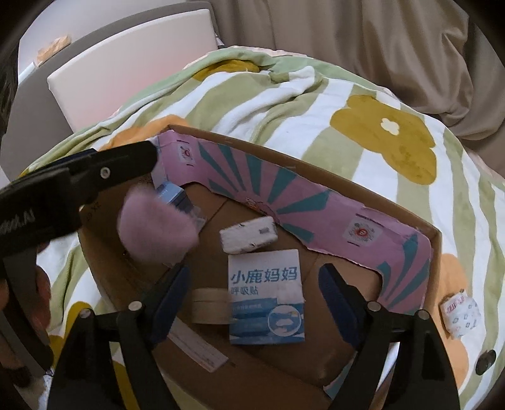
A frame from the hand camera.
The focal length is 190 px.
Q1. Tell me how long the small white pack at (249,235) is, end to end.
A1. 5 centimetres

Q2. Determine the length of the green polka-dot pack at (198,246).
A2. Green polka-dot pack not found

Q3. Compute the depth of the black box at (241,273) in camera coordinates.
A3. Black box not found

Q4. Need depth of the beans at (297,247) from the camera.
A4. No beans in view

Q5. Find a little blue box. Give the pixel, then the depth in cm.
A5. (172,196), 20 centimetres

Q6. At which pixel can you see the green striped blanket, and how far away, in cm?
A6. (316,104), 37 centimetres

